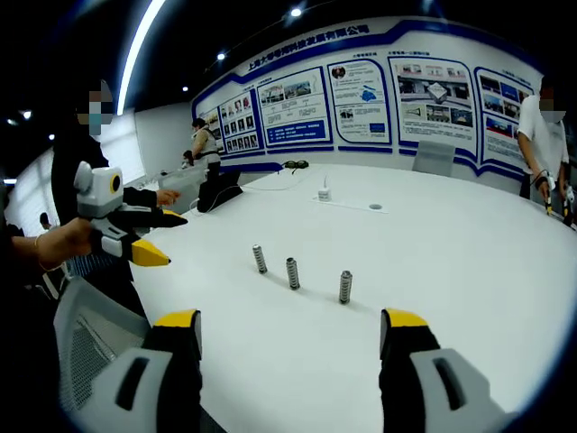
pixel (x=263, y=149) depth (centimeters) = 302
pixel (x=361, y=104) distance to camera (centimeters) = 177
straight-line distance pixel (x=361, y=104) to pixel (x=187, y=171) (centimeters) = 200
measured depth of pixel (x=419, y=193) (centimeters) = 59
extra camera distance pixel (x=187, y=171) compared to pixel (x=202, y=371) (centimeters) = 139
